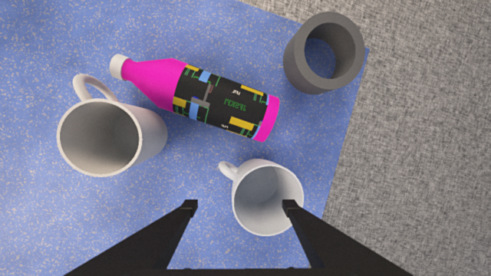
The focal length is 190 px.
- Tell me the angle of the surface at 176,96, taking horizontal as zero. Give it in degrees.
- 26 degrees.
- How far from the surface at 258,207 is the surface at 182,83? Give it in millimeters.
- 211 mm.
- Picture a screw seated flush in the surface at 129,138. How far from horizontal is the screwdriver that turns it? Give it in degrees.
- 90 degrees.
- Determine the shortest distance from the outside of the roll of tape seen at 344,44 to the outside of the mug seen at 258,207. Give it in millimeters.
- 120 mm.
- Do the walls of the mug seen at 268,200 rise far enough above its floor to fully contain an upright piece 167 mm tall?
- Nope.
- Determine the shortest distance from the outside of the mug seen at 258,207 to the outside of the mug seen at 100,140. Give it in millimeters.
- 83 mm.
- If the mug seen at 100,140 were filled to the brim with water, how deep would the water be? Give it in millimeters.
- 94 mm.
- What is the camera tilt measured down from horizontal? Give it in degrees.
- 82 degrees.
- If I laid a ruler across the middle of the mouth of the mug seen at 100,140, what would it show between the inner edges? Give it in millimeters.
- 72 mm.
